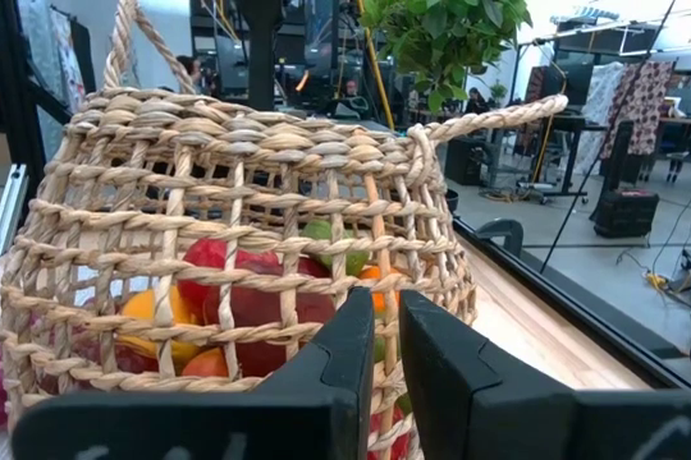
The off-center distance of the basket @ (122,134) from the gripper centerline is 11.3 centimetres to the left.
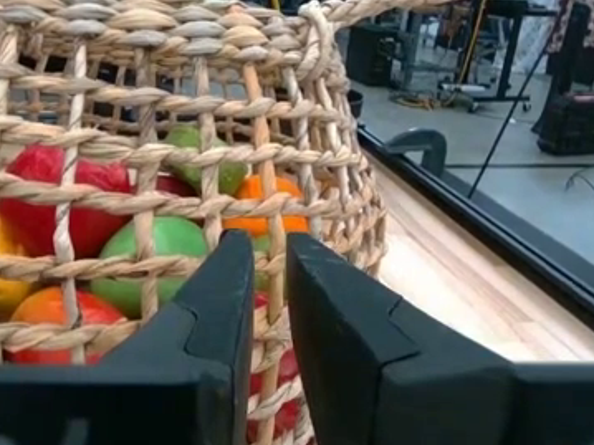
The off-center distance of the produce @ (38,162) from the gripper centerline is 7.4 centimetres to the left.
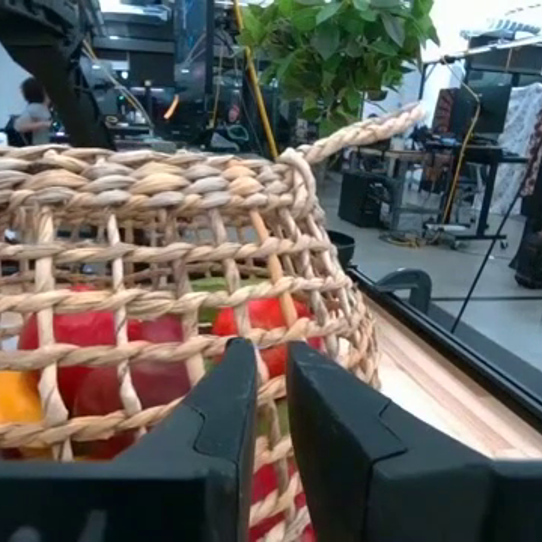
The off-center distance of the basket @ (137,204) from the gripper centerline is 4.2 centimetres to the left.
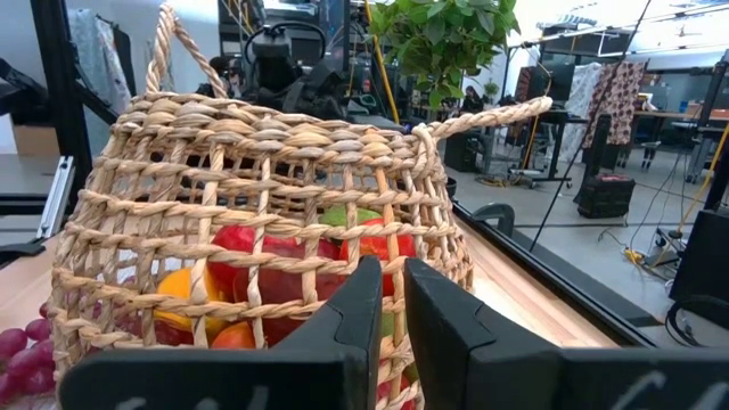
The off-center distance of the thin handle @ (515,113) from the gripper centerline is 10.9 centimetres to the right.
